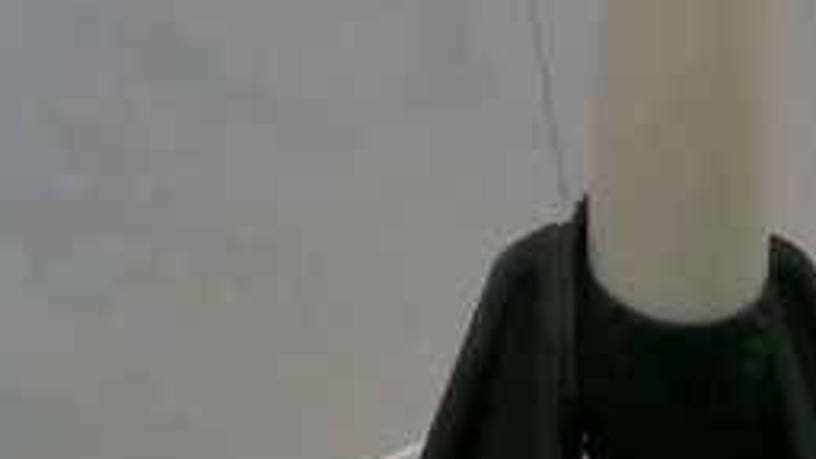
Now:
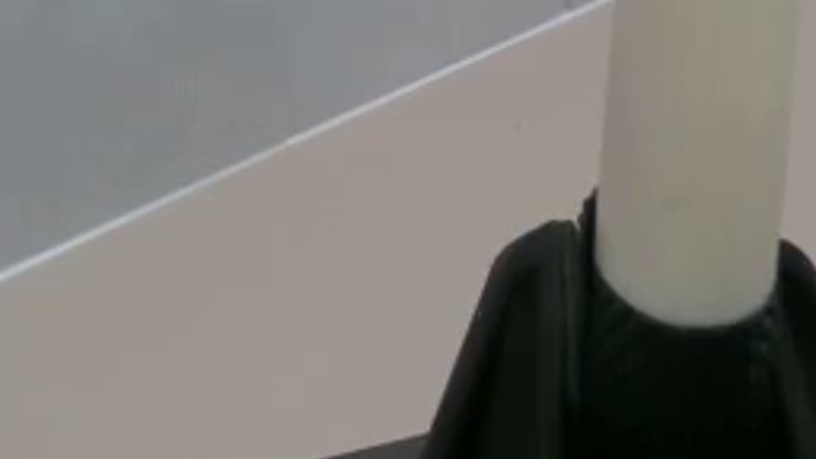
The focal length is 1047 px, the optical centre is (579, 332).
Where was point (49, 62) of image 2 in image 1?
[128, 392]
